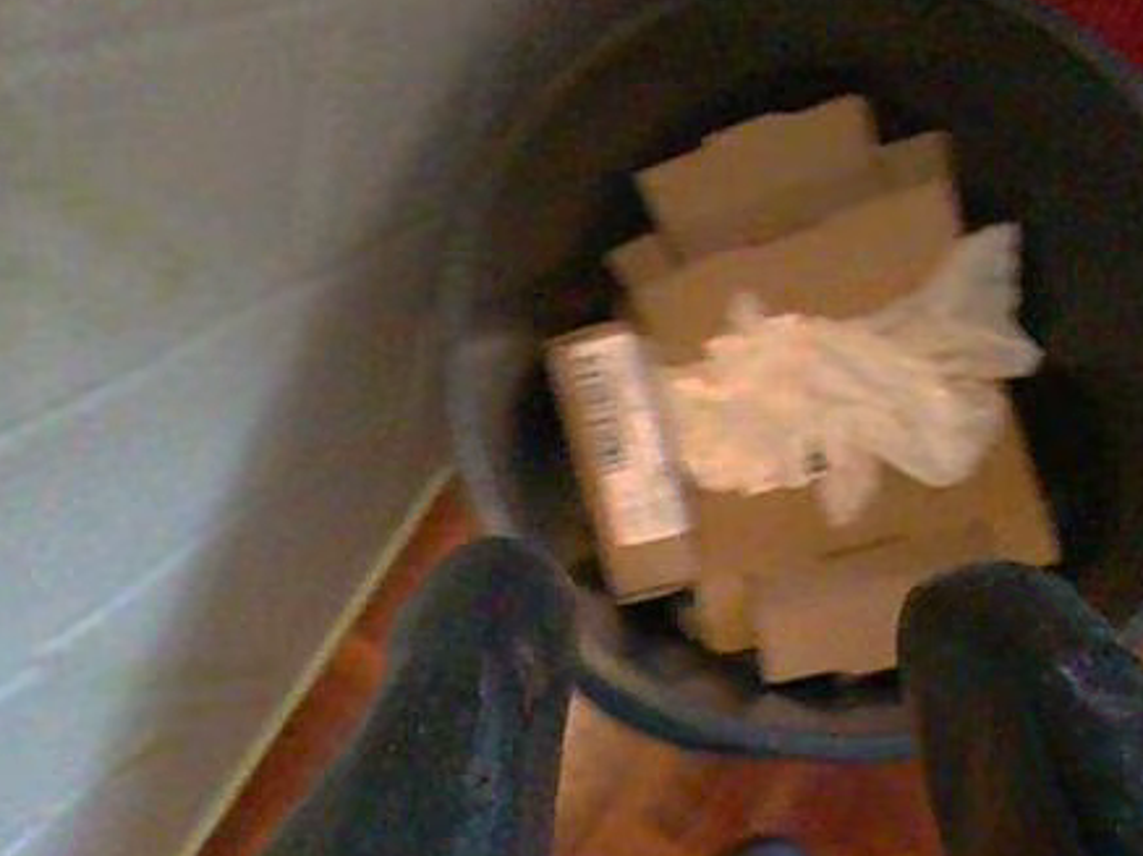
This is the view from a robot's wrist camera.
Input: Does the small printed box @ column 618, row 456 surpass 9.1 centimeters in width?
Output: Nope
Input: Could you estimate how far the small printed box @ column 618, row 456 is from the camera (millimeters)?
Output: 470 millimeters
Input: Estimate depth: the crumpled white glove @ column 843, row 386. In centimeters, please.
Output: 47.5 centimeters
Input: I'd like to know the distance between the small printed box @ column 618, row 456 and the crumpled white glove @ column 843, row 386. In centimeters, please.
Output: 10.6 centimeters
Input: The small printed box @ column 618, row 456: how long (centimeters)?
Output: 12.4 centimeters
